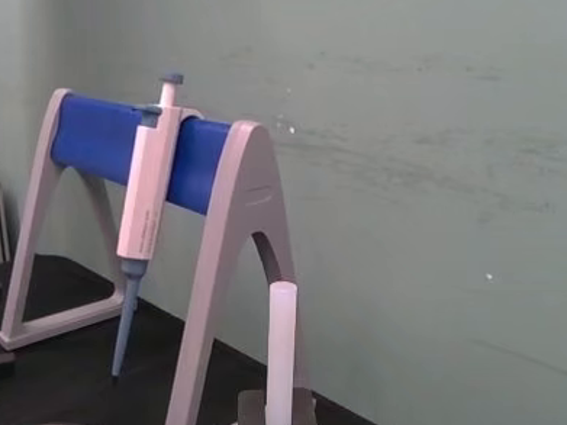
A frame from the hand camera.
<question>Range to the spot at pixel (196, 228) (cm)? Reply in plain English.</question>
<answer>Estimated at 105.9 centimetres.</answer>
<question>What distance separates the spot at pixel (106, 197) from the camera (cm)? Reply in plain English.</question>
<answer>That's 64.3 centimetres.</answer>
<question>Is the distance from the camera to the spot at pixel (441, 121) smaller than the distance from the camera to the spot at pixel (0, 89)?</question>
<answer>yes</answer>
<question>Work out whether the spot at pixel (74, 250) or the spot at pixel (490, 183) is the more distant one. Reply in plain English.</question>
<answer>The spot at pixel (74, 250), it's more distant.</answer>
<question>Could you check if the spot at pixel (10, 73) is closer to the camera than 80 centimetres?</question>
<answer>no</answer>
